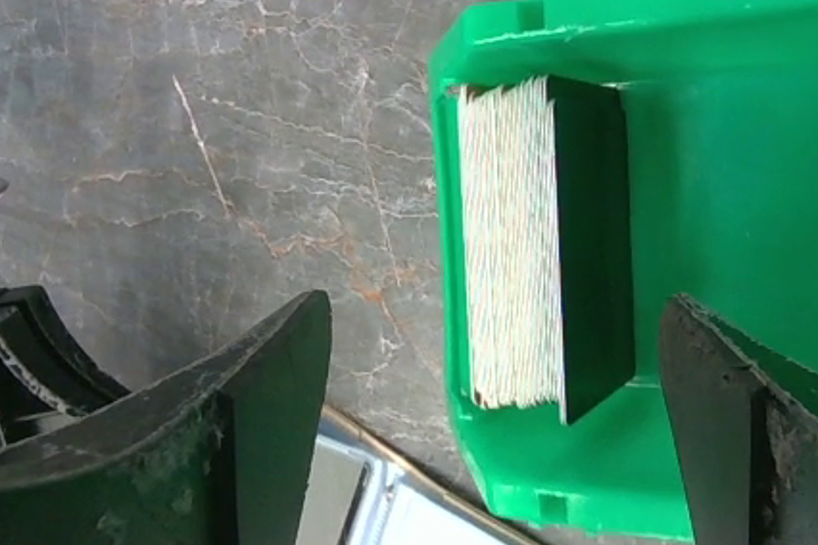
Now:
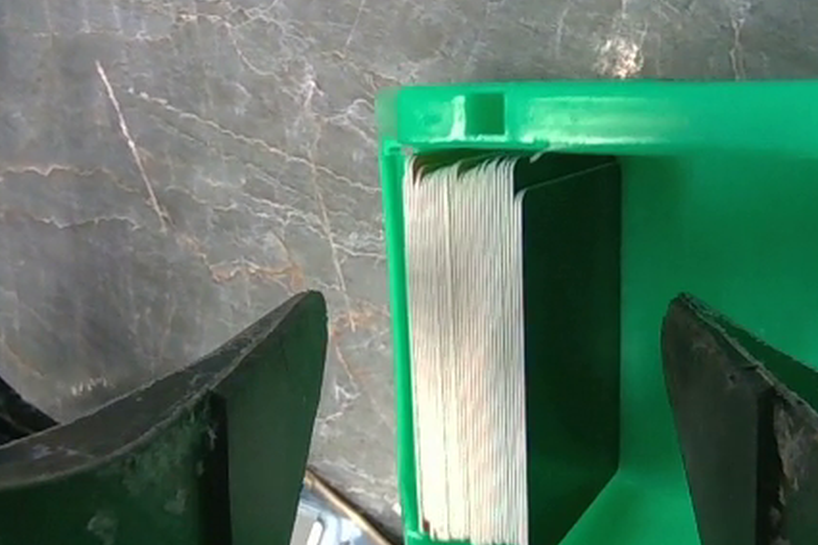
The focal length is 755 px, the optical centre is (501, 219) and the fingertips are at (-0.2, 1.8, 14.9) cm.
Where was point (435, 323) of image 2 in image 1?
[484, 222]
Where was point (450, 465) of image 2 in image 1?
[498, 338]
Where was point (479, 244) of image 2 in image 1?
[520, 145]
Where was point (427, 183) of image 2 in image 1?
[477, 103]
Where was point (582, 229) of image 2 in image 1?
[598, 149]
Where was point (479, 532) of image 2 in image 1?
[523, 394]
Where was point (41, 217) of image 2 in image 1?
[112, 220]
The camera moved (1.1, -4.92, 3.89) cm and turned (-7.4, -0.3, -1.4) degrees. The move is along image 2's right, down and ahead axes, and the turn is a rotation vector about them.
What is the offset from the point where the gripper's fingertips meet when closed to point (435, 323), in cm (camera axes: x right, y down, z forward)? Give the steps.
In image 1: (484, 222)
Lens distortion: small
Corrected for the turn = (484, 222) rotated by (7.4, 0.3, 1.4) degrees = (489, 124)
Parallax in y = 124 - 323 = -199 px
Pixels from centre = 124 - 219 = -95 px
Depth = (focal length * move down - pixels from centre * move ahead) / parallax = (755 * (-4.92) - (-95) * 3.89) / (-199) = (-3714.6 - (-369.55)) / (-199) = -3345.05 / (-199) = 16.8 cm
Right of the camera = (x - centre x) * depth / focal length = (435 - 501) * 16.8 / 755 = -1.5 cm
Down from the camera = (y - centre y) * depth / focal length = (323 - 219) * 16.8 / 755 = 2.3 cm
From the fingertips = (right, down, depth) - fingertips = (-1.5, 2.3, 16.8) - (-0.2, 1.8, 14.9) = (-1.3, 0.5, 1.9) cm
If I closed now, would that point be between the fingertips? maybe
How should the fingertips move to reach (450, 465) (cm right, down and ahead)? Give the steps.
In image 1: (498, 338)
Lens distortion: small
Corrected for the turn = (498, 338) rotated by (7.4, 0.3, 1.4) degrees = (500, 239)
Parallax in y = 239 - 465 = -226 px
Pixels from centre = 239 - 219 = 20 px
Depth = (focal length * move down - pixels from centre * move ahead) / parallax = (755 * (-4.92) - 20 * 3.89) / (-226) = (-3714.6 - 77.8) / (-226) = -3792.4 / (-226) = 16.8 cm
Right of the camera = (x - centre x) * depth / focal length = (450 - 501) * 16.8 / 755 = -1.1 cm
Down from the camera = (y - centre y) * depth / focal length = (465 - 219) * 16.8 / 755 = 5.5 cm
From the fingertips = (right, down, depth) - fingertips = (-1.1, 5.5, 16.8) - (-0.2, 1.8, 14.9) = (-0.9, 3.7, 1.9) cm
If I closed now, would that point be between the fingertips? no
